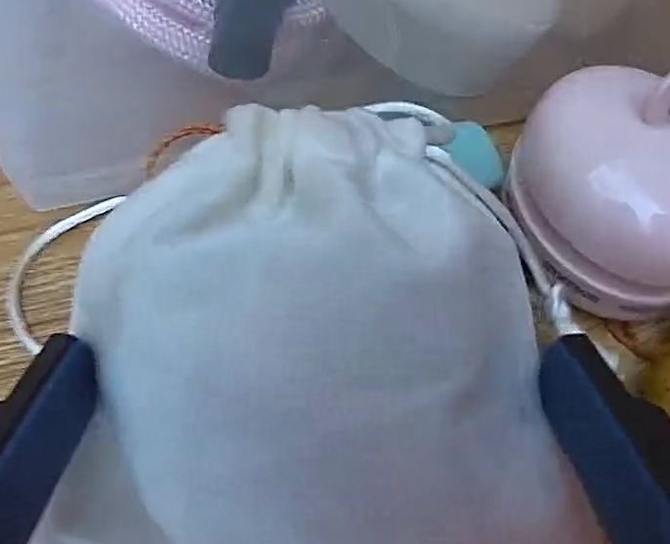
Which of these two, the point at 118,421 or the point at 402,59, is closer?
the point at 118,421

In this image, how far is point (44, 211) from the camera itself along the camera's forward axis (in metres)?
0.144

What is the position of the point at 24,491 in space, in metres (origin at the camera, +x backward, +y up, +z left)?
(-0.076, -0.034, 0.044)

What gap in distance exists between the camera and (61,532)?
0.324 ft

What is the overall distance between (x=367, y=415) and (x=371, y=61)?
0.078m

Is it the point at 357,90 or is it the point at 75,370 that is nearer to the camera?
the point at 75,370

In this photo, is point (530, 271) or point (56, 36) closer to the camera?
point (56, 36)

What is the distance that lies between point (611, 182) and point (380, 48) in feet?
0.190

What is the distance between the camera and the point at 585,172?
118 mm

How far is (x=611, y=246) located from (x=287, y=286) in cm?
6.9

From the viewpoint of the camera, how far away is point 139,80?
0.374 ft

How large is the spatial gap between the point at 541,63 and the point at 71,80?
0.116 m

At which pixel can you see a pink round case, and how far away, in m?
(626,194), 0.114 m

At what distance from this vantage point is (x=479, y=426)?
99mm

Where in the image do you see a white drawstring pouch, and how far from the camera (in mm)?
(309, 378), 93 mm

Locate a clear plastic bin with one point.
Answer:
[123,91]

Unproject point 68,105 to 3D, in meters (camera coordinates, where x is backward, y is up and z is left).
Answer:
(-0.114, 0.033, 0.056)

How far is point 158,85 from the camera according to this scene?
0.117 m

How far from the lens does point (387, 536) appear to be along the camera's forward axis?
0.098 metres

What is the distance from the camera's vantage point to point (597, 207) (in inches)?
4.58
